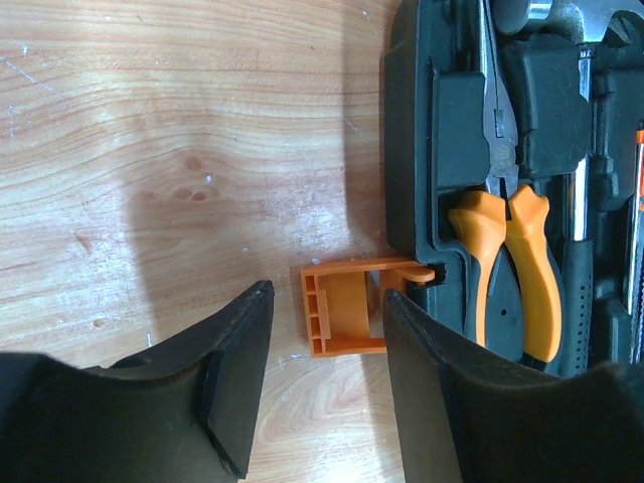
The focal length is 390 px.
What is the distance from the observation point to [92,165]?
0.408 feet

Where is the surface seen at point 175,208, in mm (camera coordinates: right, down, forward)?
(-53, -13, 135)

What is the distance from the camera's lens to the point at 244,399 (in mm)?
104

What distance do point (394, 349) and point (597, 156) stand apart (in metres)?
0.123

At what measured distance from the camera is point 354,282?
15.9 cm

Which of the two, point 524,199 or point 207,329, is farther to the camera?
point 524,199

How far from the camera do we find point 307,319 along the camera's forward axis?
0.152 meters

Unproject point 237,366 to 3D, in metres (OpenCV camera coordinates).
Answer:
(-0.022, 0.030, 0.096)

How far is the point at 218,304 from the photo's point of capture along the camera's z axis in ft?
0.478

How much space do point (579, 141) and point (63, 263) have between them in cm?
19.5

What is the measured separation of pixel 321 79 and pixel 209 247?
74mm

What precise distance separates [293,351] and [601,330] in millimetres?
143

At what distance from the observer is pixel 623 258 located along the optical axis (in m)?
0.176

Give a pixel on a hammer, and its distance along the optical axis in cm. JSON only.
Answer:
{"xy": [579, 26], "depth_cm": 14.7}

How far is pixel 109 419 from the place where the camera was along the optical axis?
0.047m

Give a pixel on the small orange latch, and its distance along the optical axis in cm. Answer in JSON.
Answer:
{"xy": [347, 307], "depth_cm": 15.9}

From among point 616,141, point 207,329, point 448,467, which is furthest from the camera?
point 616,141

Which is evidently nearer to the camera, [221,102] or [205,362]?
[205,362]

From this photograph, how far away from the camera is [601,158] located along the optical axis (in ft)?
0.529
